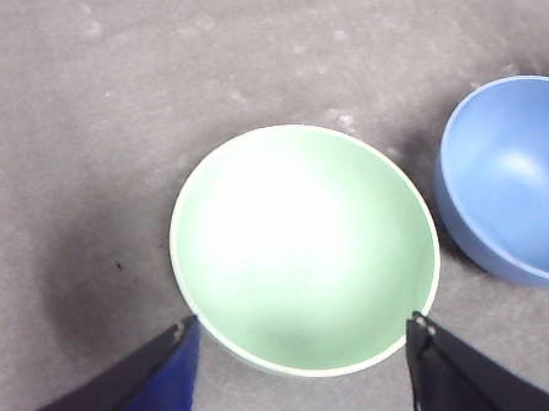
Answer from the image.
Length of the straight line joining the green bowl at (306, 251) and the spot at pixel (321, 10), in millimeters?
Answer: 246 millimeters.
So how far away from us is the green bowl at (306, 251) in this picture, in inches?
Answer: 14.8 inches.
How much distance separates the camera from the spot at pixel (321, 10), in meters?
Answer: 0.504 meters.
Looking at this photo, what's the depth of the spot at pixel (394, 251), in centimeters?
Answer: 33.7 centimeters.
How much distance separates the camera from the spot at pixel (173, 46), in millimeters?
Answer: 462 millimeters.
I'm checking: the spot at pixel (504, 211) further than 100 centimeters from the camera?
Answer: Nope.
